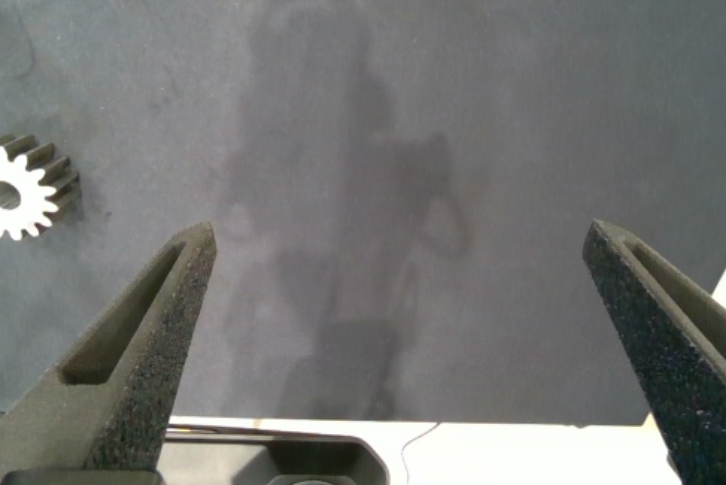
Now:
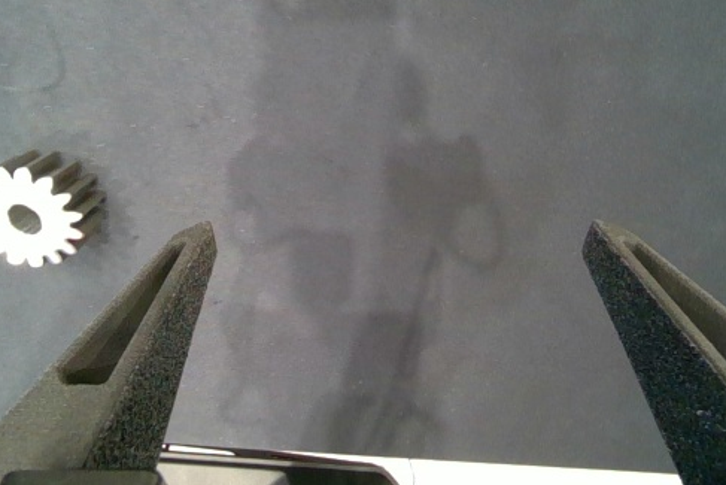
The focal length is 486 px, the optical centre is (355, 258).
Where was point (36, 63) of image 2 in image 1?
[9, 53]
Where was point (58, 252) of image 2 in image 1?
[36, 225]
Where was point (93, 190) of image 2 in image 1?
[67, 170]
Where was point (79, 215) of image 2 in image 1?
[53, 190]
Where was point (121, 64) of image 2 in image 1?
[87, 52]
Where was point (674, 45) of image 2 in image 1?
[585, 17]
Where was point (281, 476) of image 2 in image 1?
[262, 450]
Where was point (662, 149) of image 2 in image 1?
[586, 113]
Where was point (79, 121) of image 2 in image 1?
[52, 106]
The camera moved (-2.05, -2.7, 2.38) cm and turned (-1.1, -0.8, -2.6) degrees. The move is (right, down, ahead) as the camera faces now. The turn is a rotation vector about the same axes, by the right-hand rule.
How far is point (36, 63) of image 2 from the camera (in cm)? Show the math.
In image 1: (9, 53)
Lens distortion: small
Without the rotation = (9, 53) rotated by (1.1, 0.8, 2.6) degrees = (26, 29)
Parallax in y = 29 - 63 = -34 px
Pixels from centre = 29 - 258 = -229 px
Depth = (focal length * move down - pixels from centre * move ahead) / parallax = (486 * (-2.7) - (-229) * 2.38) / (-34) = (-1312.2 - (-545.02)) / (-34) = -767.18 / (-34) = 22.6 cm
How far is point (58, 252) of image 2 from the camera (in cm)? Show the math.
In image 1: (36, 225)
Lens distortion: small
Without the rotation = (36, 225) rotated by (1.1, 0.8, 2.6) degrees = (47, 202)
Parallax in y = 202 - 252 = -50 px
Pixels from centre = 202 - 258 = -56 px
Depth = (focal length * move down - pixels from centre * move ahead) / parallax = (486 * (-2.7) - (-56) * 2.38) / (-50) = (-1312.2 - (-133.28)) / (-50) = -1178.92 / (-50) = 23.6 cm
